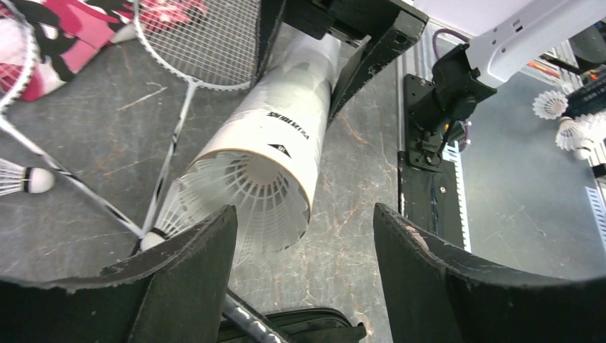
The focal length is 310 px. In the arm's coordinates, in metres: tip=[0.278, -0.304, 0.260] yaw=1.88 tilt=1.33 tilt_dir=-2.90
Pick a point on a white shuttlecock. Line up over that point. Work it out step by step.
White shuttlecock: pixel (268, 196)
Where the gripper would land: (303, 211)
Gap right in the picture ≈ -0.011 m
Gap up in the picture ≈ 0.020 m
Picture right, in the arm's axes = (cos(yaw), sin(yaw)) = (cos(1.88), sin(1.88)) = (-0.304, 0.953)
Picture up, in the arm's axes = (-sin(yaw), cos(yaw)) = (-0.953, -0.304)
Move = gap right · picture right + gap up · picture up = -0.011 · (-0.304, 0.953) + 0.020 · (-0.953, -0.304) = (-0.016, -0.017) m
Goal = tip + move = (0.278, -0.304) + (-0.016, -0.017) = (0.262, -0.321) m
Distance to move = √((-0.016)² + (-0.017)²) = 0.023 m
Lined up before the move (within 0.02 m)? 0.023 ≥ 0.02, so no
